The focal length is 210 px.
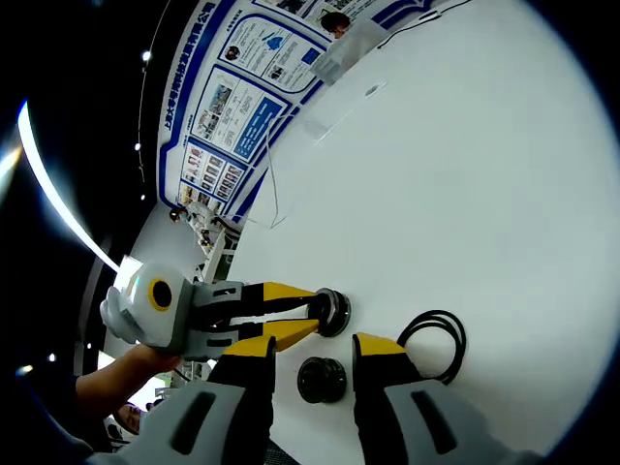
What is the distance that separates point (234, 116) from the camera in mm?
2059

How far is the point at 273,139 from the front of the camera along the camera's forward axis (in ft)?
7.742

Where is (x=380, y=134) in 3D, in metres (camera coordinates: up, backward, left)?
(0.150, -0.253, -0.094)

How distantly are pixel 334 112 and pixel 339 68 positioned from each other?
534 millimetres

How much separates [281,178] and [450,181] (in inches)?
22.23

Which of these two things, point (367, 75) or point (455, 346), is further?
point (367, 75)

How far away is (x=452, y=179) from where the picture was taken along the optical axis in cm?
13.1

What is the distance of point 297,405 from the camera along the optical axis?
15.8cm

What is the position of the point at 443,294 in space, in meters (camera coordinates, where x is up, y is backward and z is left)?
(-0.035, -0.108, -0.081)

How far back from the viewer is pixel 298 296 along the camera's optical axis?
0.582 feet

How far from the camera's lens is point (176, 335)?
0.137 meters

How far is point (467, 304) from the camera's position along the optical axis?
9.1 centimetres

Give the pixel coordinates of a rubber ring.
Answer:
(436,344)

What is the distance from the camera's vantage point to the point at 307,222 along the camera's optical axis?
326 millimetres

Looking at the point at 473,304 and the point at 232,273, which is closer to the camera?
the point at 473,304

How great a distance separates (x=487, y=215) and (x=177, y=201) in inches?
184.07

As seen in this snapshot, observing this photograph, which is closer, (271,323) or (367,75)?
(271,323)

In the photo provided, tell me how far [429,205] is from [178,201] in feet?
15.091
